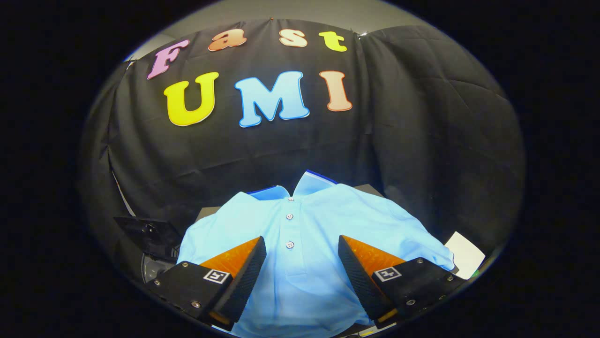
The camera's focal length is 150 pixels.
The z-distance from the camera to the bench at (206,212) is 10.6 inches.
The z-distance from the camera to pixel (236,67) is 21.4 inches.
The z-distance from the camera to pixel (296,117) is 28.9 inches.
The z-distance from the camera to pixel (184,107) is 20.7 inches.
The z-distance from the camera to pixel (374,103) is 29.9 inches.
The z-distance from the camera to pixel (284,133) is 29.5 inches.
